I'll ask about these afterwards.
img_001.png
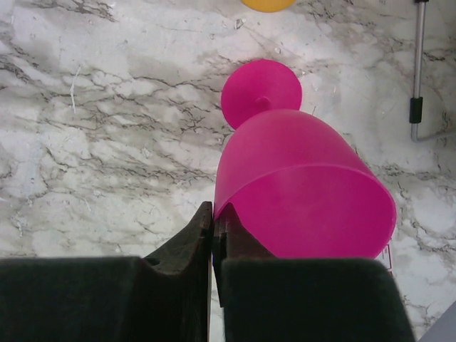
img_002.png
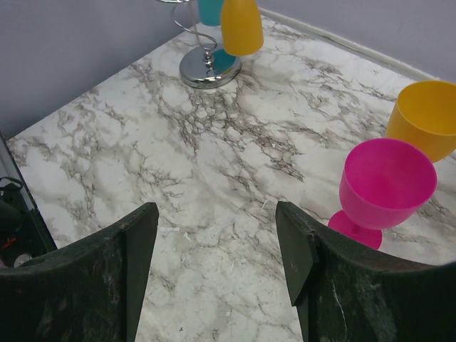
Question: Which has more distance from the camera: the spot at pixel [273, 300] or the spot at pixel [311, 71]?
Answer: spot at pixel [311, 71]

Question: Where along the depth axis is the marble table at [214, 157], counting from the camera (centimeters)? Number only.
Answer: 52

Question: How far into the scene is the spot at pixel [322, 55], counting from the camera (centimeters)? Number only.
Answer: 63

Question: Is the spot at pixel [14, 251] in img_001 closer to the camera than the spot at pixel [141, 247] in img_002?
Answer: No

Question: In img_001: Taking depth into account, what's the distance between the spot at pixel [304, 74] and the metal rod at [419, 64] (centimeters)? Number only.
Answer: 11

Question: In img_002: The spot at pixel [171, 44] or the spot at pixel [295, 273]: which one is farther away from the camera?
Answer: spot at pixel [171, 44]

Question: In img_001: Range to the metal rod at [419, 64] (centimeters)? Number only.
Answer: 27

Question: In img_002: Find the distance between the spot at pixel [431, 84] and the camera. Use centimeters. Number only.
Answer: 32

